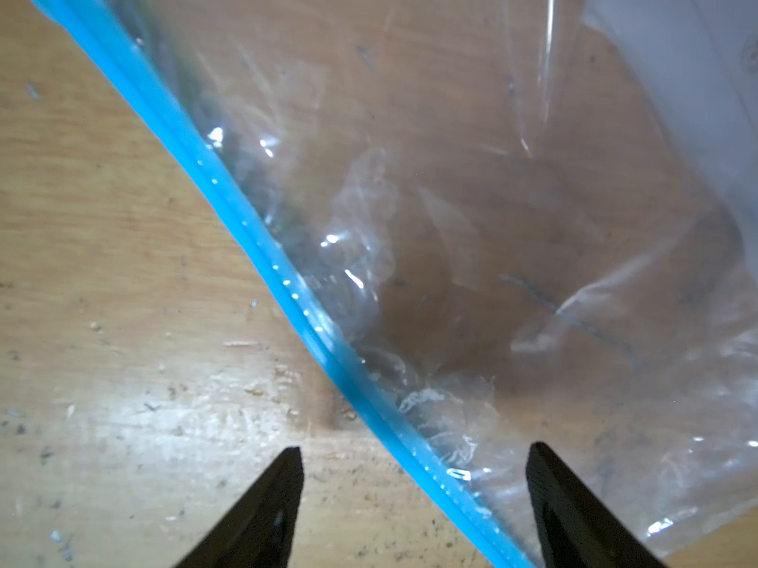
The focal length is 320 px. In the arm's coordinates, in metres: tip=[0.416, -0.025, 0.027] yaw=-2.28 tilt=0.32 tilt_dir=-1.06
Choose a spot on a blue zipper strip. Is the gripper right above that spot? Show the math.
Blue zipper strip: at (86, 18)
Where the gripper would land: (404, 433)
Error right in the image: about -0.080 m
Error up in the image: about 0.112 m
Image right, in the arm's axes = (cos(yaw), sin(yaw)) = (cos(-2.28), sin(-2.28)) = (-0.651, -0.759)
Image up, in the arm's axes = (-sin(yaw), cos(yaw)) = (0.759, -0.651)
Move = error right * image right + error up * image up = -0.080 * (-0.651, -0.759) + 0.112 * (0.759, -0.651) = (0.137, -0.012) m
Goal = tip + move = (0.416, -0.025) + (0.137, -0.012) = (0.553, -0.037) m
Length of the move = sqrt(0.137^2 + (-0.012)^2) = 0.138 m
Lined up (within 0.02 m)? 0.138 >= 0.02, so no
